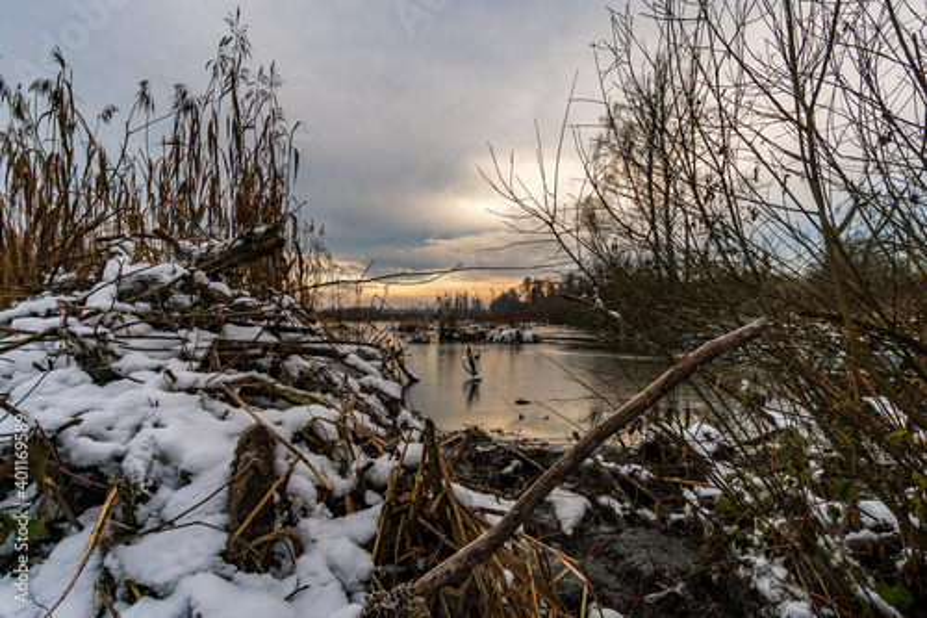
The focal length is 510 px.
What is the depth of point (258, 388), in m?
1.903
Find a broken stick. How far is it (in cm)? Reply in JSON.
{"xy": [570, 463], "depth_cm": 144.1}
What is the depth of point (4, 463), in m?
1.600
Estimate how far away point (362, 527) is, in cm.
170.6
